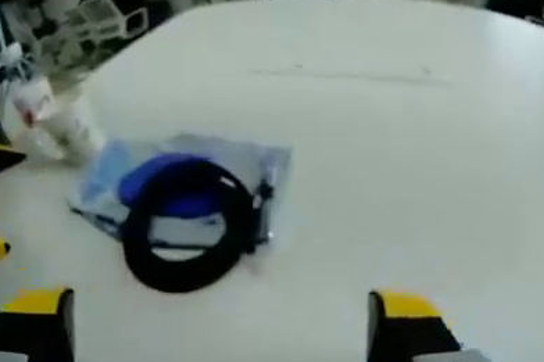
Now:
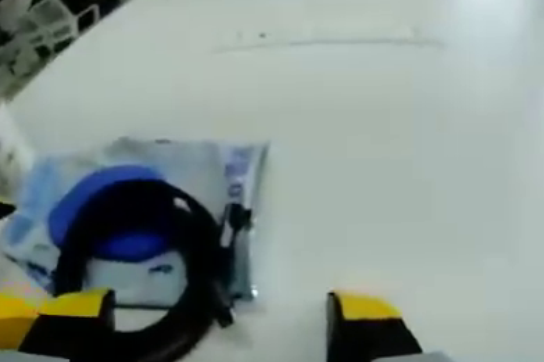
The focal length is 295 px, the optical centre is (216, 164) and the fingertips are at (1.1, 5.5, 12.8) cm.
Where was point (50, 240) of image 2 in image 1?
[119, 200]
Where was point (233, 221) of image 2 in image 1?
[262, 193]
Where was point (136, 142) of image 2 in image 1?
[195, 137]
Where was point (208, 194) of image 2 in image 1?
[246, 176]
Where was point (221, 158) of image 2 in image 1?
[258, 153]
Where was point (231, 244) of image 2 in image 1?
[259, 207]
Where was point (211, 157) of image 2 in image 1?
[251, 152]
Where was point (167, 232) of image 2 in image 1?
[214, 199]
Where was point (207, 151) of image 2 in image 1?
[248, 148]
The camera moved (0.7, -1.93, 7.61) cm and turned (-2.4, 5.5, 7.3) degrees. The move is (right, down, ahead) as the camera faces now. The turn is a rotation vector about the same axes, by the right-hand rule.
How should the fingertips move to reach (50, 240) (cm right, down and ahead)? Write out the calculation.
Same point in image 1: (119, 200)
Lens distortion: too large to triangulate
Estimated depth ≈ 19.0 cm
Right of the camera ≈ -12.4 cm
Down from the camera ≈ 5.7 cm
From the fingertips = (right, down, depth) - fingertips = (-12.4, 5.7, 19.0) - (1.1, 5.5, 12.8) = (-13.5, 0.2, 6.2) cm
Between the fingers? no
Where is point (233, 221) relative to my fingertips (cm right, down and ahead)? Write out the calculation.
Same point in image 1: (262, 193)
Lens distortion: small
With the camera's turn undone = (262, 193) rotated by (2.4, -5.5, -7.3) degrees = (236, 176)
Parallax in y = 176 - 221 = -45 px
Pixels from centre = 176 - 164 = 12 px
Depth = (focal length × move down - pixels from centre × move ahead) / parallax = (295 × (-1.93) - 12 × 7.61) / (-45) = (-569.35 - 91.32) / (-45) = -660.67 / (-45) = 14.7 cm
Right of the camera = (x - centre x) × depth / focal length = (233 - 216) × 14.7 / 295 = 0.8 cm
Down from the camera = (y - centre y) × depth / focal length = (221 - 164) × 14.7 / 295 = 2.8 cm
From the fingertips = (right, down, depth) - fingertips = (0.8, 2.8, 14.7) - (1.1, 5.5, 12.8) = (-0.3, -2.7, 1.9) cm
Between the fingers? no
